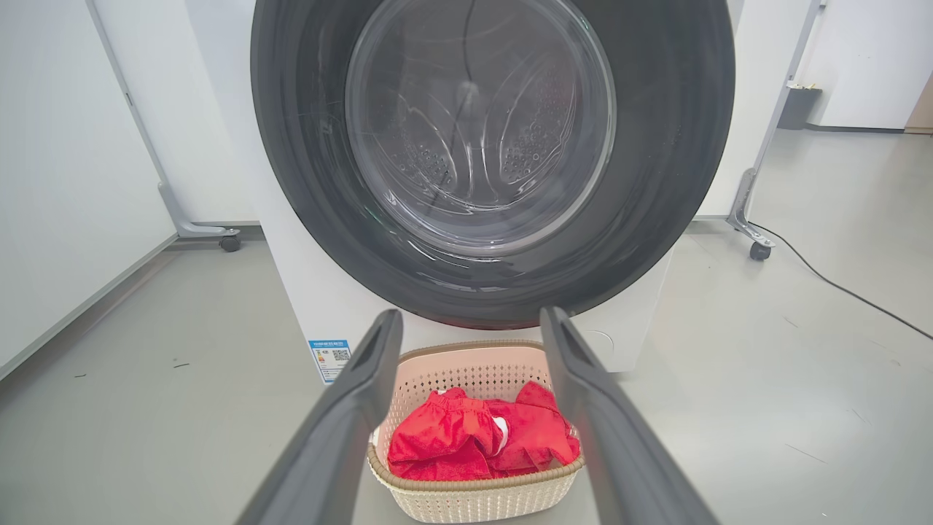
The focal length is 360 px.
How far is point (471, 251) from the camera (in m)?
0.469
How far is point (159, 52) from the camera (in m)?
0.904
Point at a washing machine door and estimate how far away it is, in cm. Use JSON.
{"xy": [655, 146], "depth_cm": 33.9}
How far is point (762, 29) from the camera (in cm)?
83.3
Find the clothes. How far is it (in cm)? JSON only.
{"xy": [480, 445], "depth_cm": 46.3}
